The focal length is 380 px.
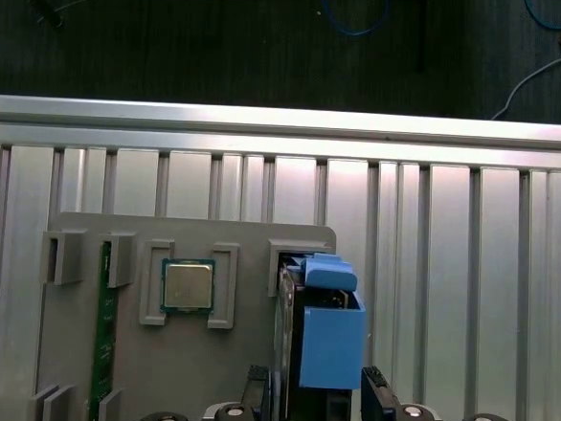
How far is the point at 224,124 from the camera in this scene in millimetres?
287

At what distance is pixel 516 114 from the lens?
1098 mm

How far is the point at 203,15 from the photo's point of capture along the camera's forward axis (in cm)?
110.3

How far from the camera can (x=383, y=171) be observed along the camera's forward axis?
287 millimetres

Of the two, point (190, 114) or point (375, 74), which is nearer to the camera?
point (190, 114)

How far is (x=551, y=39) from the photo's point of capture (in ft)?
3.700

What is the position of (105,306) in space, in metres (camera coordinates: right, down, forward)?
(-0.117, 0.064, 0.254)

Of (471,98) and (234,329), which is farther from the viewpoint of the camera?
(471,98)

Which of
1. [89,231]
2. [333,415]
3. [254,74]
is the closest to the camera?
[333,415]

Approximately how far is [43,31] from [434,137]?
1225mm

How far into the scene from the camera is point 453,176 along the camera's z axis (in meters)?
0.287

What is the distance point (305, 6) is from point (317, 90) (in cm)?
26.0

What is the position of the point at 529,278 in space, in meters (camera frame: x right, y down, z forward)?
(0.190, 0.052, 0.281)

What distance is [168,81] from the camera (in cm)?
108.4

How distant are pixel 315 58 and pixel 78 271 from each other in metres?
0.991

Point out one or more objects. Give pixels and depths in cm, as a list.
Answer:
- small square metallic chip [187, 285]: 26.0 cm
- thin green circuit strip [103, 338]: 25.3 cm

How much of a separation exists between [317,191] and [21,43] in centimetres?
121.1

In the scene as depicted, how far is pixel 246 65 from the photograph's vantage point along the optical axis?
1092 millimetres
